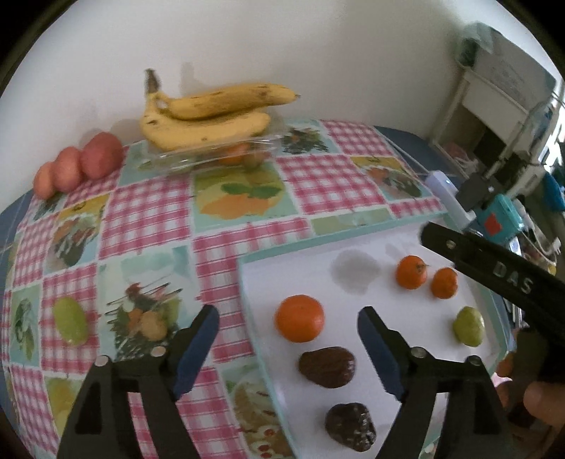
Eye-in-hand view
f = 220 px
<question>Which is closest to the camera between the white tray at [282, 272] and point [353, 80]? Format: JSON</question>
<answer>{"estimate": "white tray at [282, 272]"}</answer>
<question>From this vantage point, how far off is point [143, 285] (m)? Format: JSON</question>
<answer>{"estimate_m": 0.177}</answer>
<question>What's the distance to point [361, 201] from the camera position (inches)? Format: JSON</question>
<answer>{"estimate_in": 10.3}</answer>
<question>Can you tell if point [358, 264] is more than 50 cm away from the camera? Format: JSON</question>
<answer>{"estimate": false}</answer>
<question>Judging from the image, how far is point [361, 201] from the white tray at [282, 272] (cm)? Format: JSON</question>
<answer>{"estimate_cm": 14.1}</answer>
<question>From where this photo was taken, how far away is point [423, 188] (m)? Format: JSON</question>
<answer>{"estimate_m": 0.305}</answer>
